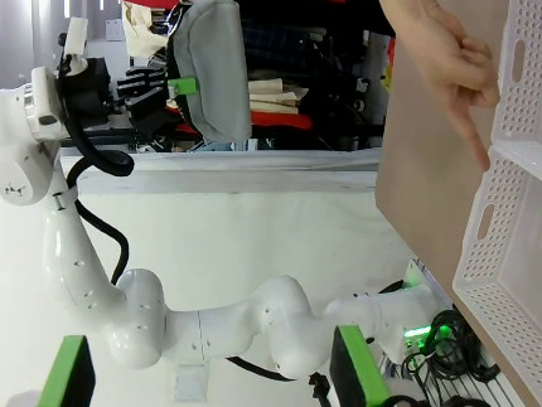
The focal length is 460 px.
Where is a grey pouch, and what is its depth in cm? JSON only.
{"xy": [206, 49], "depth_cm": 56.6}
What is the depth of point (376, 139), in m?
2.581
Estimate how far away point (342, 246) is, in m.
2.020
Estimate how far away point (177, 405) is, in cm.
243.2
